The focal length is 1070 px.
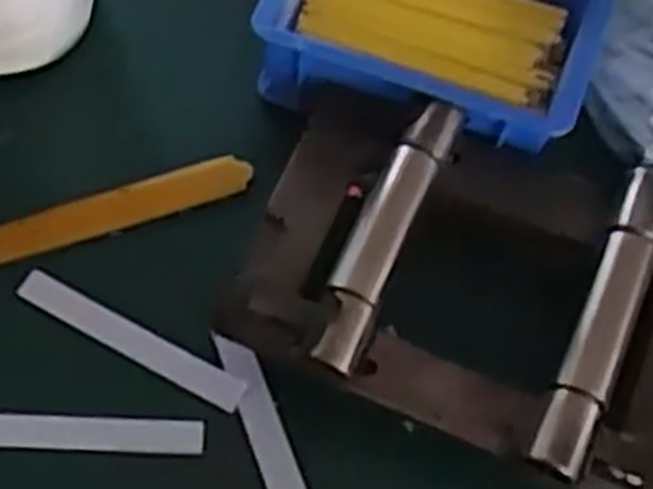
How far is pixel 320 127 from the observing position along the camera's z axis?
1.614ft

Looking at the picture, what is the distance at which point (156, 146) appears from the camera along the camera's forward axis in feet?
1.662

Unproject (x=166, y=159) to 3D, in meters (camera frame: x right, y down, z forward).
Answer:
(-0.077, -0.041, 0.507)

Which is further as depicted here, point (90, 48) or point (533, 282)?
point (90, 48)

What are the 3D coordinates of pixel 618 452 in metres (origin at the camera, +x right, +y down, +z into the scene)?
(0.115, 0.083, 0.427)

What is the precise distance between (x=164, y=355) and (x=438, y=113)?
0.517ft

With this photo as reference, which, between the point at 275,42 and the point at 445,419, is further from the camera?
the point at 275,42

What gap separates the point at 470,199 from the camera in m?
0.473

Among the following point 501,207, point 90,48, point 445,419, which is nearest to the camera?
point 445,419

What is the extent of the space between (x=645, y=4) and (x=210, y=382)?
0.273 m

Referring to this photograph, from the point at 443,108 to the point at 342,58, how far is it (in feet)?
0.160

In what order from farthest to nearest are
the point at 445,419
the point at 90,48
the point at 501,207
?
the point at 90,48 → the point at 501,207 → the point at 445,419

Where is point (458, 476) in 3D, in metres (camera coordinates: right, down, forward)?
(0.056, 0.100, 0.457)

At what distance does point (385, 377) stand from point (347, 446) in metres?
0.047

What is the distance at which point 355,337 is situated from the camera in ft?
1.367

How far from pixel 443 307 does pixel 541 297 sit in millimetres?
43

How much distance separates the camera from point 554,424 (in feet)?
1.344

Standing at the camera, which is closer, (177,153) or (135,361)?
(135,361)

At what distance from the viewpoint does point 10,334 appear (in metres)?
0.465

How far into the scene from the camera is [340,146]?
47.8 centimetres

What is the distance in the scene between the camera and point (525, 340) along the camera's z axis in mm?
485

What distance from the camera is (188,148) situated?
0.508m

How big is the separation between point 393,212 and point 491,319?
8.2 cm
